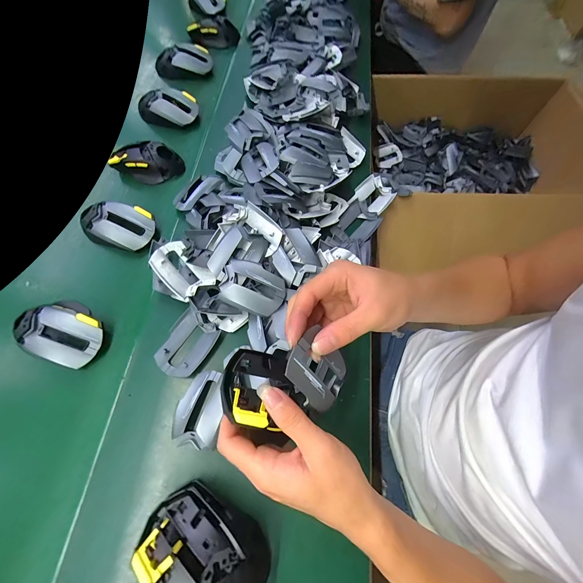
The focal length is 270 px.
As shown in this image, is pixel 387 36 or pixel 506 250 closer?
pixel 506 250

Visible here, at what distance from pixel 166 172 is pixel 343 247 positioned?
314mm

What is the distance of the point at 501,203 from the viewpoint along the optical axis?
51.2 cm

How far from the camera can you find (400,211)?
52.0 centimetres

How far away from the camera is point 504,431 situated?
0.28 m

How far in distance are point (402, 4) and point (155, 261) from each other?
861 millimetres

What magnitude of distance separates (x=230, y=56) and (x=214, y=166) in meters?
0.33

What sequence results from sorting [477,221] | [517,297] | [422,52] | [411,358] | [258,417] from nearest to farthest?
[258,417]
[517,297]
[411,358]
[477,221]
[422,52]

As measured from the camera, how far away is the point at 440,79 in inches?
24.19

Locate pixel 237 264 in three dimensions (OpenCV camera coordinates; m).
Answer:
(-0.068, -0.034, 0.339)

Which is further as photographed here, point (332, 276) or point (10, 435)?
point (10, 435)

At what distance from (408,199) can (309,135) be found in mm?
211

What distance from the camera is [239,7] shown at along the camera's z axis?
66.3 centimetres

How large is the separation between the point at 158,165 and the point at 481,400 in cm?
55.7

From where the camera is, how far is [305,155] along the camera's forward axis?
0.42 metres

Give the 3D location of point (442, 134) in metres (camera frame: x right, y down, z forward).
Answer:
(0.400, -0.417, 0.720)

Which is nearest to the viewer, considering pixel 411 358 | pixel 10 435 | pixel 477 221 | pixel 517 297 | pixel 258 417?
pixel 258 417

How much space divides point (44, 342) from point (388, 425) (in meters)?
0.46

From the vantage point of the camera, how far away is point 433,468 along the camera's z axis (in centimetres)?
34.3

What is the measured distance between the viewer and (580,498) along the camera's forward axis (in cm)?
19.6

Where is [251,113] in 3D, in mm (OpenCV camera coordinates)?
(-68, -301, 458)

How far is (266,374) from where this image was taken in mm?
235

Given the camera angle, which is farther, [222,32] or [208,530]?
[222,32]
